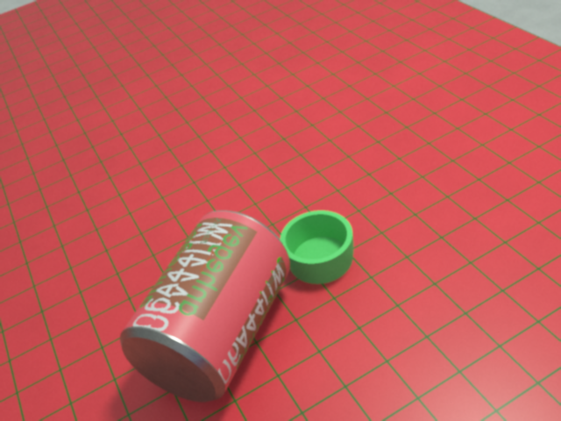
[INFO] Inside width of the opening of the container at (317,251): 46mm
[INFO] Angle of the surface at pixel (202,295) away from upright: 67 deg
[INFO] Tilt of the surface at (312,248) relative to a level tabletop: 0 deg
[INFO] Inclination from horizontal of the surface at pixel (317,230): 84 deg
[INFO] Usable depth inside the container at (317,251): 23mm
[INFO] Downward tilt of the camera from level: 42 deg
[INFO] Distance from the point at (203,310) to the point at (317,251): 135mm
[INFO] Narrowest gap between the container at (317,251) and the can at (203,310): 5mm
